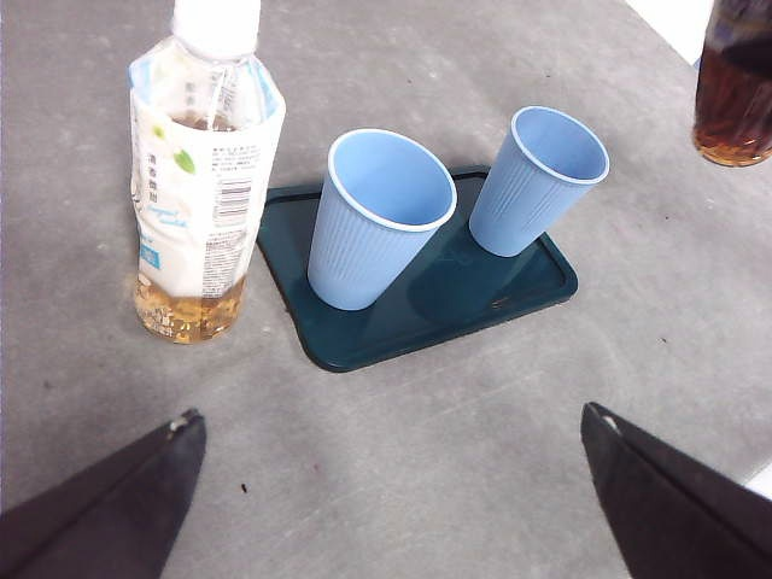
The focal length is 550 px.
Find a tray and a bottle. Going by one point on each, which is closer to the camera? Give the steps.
Tray: at (456, 290), depth ~ 45.1 cm
Bottle: at (208, 103), depth ~ 22.0 cm
Compare the depths: 22.0 < 45.1
Answer: bottle
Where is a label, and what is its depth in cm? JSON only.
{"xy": [199, 181], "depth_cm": 23.5}
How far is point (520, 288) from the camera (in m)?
0.477
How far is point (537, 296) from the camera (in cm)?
47.8
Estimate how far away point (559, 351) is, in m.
0.455
